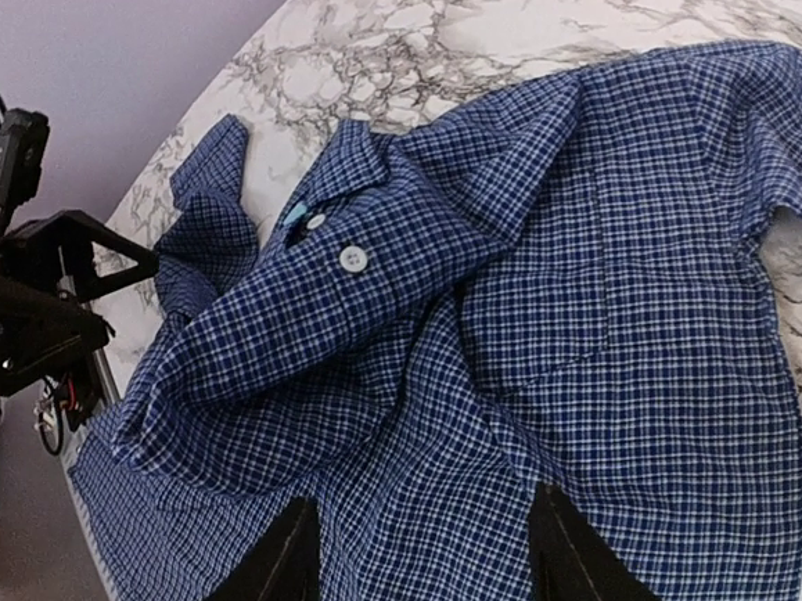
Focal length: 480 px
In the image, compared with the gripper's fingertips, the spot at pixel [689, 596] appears lower.
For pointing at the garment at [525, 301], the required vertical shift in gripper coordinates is down.
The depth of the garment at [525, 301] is 24 cm.
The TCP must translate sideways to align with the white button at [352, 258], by 3 cm to the left.
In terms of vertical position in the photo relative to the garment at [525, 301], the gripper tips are further down.
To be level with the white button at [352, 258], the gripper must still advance 14 cm.
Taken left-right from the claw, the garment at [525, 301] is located 6 cm to the right.
